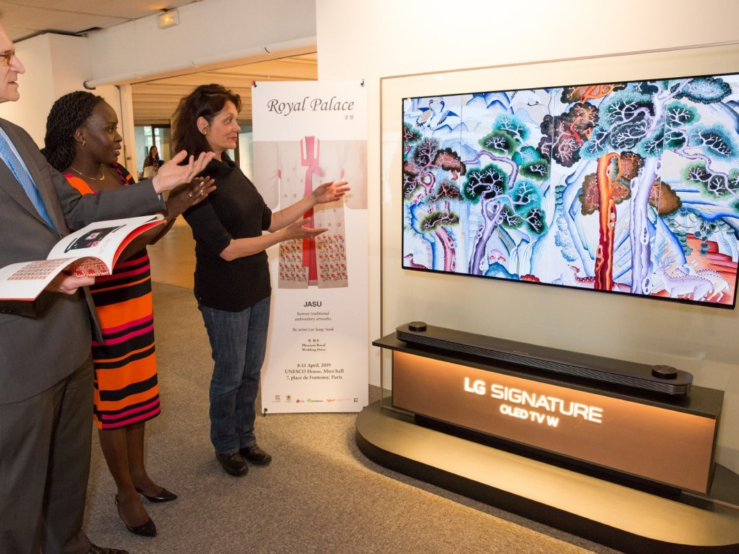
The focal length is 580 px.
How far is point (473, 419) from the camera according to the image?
9.37 feet

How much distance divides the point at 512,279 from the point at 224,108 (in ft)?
5.22

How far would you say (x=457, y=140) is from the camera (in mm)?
2985

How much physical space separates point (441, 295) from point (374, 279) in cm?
53

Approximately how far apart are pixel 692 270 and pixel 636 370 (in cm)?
47

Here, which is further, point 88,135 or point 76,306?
point 88,135

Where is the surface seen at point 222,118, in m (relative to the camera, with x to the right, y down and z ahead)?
(-0.63, -0.68, 2.48)

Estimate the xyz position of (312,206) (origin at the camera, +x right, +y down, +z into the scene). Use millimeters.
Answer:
(-288, -357, 2929)

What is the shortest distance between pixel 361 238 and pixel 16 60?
206 centimetres

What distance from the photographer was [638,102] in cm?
249

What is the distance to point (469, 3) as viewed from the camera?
3087mm

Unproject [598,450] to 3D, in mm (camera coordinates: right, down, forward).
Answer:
(973, 739, 2530)

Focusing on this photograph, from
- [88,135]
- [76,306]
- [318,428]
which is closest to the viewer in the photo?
[76,306]

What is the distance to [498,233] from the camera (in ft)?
9.66

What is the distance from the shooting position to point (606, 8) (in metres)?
2.69

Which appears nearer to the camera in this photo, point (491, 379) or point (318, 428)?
point (491, 379)

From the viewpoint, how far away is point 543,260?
9.32 feet

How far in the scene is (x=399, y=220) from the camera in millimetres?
3418

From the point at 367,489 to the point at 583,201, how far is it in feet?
5.35

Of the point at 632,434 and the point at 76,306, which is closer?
the point at 76,306

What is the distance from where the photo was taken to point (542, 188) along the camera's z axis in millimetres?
2782

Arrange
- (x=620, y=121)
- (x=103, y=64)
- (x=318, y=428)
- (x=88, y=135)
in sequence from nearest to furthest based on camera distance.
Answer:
(x=88, y=135) < (x=620, y=121) < (x=318, y=428) < (x=103, y=64)

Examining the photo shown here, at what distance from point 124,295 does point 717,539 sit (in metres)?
2.32
